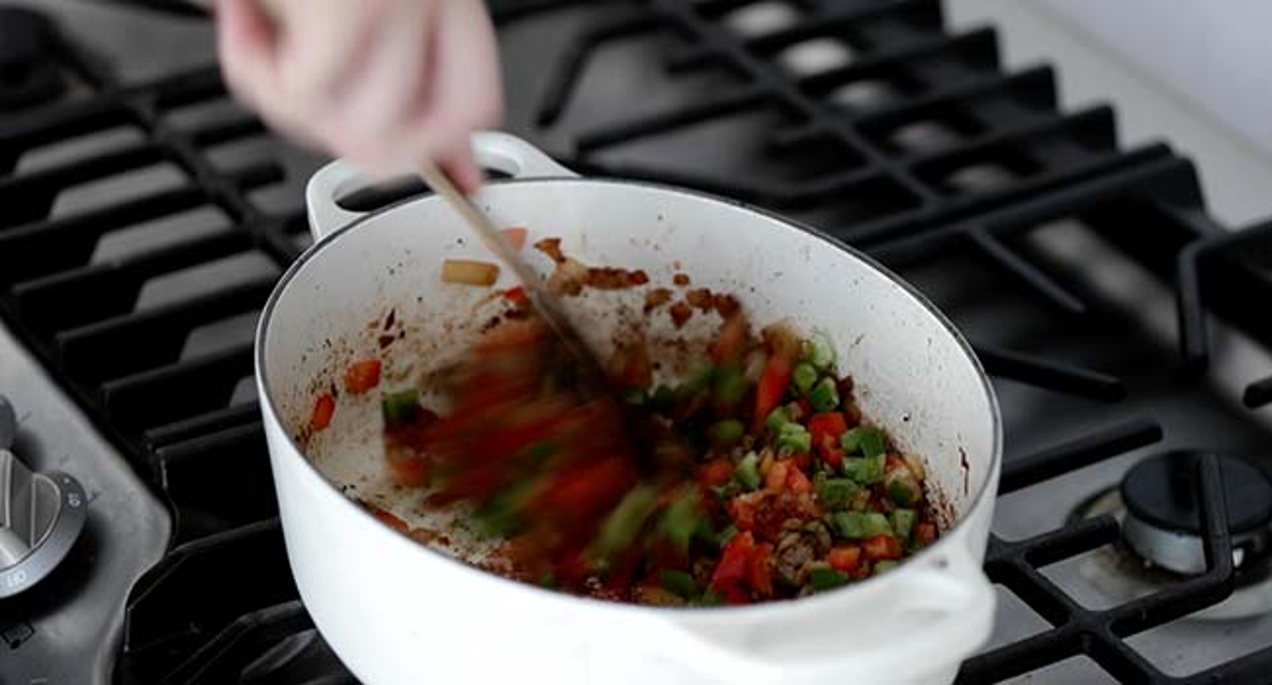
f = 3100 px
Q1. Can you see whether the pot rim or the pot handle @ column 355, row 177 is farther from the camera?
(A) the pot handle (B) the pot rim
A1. A

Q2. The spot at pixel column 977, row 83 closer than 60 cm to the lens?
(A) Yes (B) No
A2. B

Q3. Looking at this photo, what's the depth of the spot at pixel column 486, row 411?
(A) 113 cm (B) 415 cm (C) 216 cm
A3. A

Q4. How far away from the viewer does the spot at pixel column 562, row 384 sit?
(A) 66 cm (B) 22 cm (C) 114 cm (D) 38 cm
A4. C

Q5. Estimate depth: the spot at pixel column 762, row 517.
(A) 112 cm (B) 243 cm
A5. A

